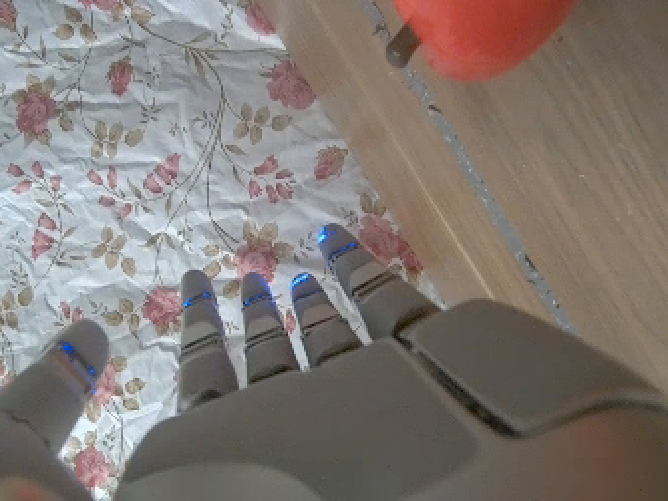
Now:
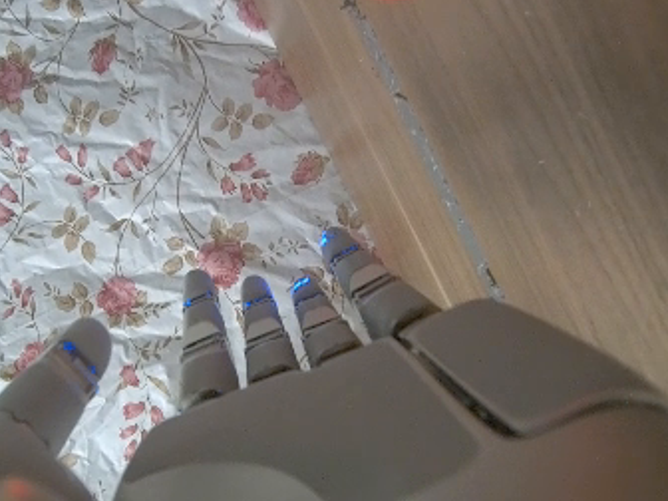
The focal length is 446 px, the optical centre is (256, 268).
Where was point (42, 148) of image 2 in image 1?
[74, 174]
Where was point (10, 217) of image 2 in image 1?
[51, 244]
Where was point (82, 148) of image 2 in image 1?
[111, 169]
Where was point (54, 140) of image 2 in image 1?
[84, 165]
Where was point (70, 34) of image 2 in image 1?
[85, 60]
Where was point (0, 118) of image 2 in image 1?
[30, 150]
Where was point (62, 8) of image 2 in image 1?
[75, 35]
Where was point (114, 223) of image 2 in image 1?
[150, 238]
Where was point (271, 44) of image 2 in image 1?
[281, 46]
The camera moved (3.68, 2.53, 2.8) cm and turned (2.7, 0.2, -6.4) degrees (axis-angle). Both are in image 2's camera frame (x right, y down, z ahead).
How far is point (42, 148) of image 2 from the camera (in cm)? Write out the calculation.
Same point in image 1: (74, 174)
Lens distortion: small, but non-square pixels can throw off triangulation
Estimated depth ~ 52.9 cm
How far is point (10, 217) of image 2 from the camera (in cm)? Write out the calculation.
Same point in image 1: (51, 244)
Lens distortion: small
Without the rotation = (51, 244) rotated by (-2.7, -0.2, 6.4) degrees = (52, 242)
Shift in x = 52 - 10 = 42 px
Pixels from centre = 52 - 256 = -204 px
Depth = (focal length * move right - pixels from centre * move ahead) / shift = (446 * 3.68 - (-204) * 2.8) / 42 = (1641.28 - (-571.2)) / 42 = 2212.48 / 42 = 52.7 cm
